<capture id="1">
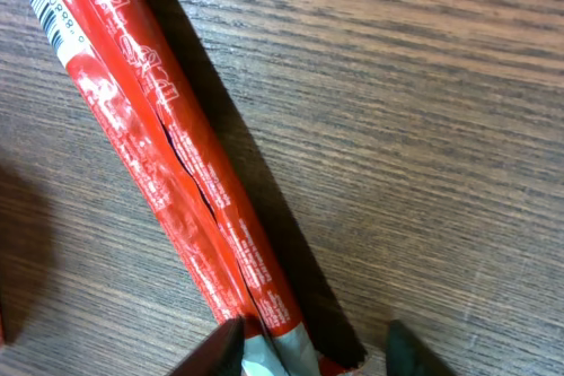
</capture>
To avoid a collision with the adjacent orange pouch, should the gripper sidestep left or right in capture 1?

Right.

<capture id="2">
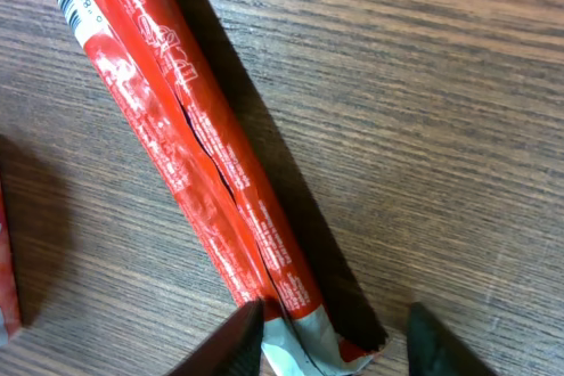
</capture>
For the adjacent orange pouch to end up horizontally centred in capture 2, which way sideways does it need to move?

Right.

